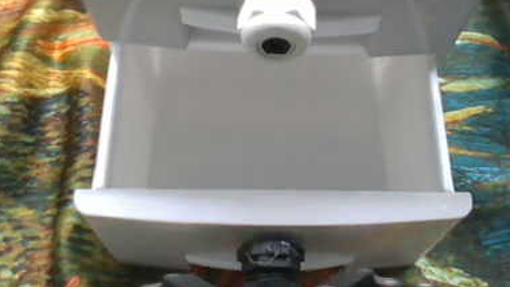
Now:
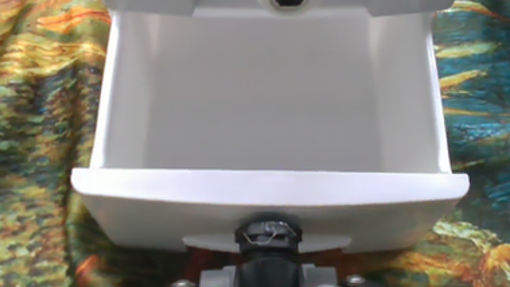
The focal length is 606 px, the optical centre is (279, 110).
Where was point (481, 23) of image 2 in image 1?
[489, 57]
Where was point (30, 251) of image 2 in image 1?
[14, 273]
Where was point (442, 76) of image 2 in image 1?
[446, 109]
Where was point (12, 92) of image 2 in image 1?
[7, 110]
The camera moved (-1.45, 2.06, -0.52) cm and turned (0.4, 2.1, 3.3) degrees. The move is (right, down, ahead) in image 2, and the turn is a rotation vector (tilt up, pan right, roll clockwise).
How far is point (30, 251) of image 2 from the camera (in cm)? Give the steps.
Match in image 1: (14, 273)
Lens distortion: small
Without the rotation = (14, 273) rotated by (-0.4, -2.1, -3.3) degrees = (-3, 296)
Shift in y = 296 - 251 = 45 px
Pixels from centre = 296 - 110 = 186 px
Depth = (focal length * move down - pixels from centre * move ahead) / shift = (606 * 2.06 - 186 * (-0.52)) / 45 = (1248.36 - (-96.72)) / 45 = 1345.08 / 45 = 29.9 cm
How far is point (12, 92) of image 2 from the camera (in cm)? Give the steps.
Match in image 1: (7, 110)
Lens distortion: small
Without the rotation = (7, 110) rotated by (-0.4, -2.1, -3.3) degrees = (-20, 131)
Shift in y = 131 - 92 = 39 px
Pixels from centre = 131 - 110 = 21 px
Depth = (focal length * move down - pixels from centre * move ahead) / shift = (606 * 2.06 - 21 * (-0.52)) / 39 = (1248.36 - (-10.92)) / 39 = 1259.28 / 39 = 32.3 cm
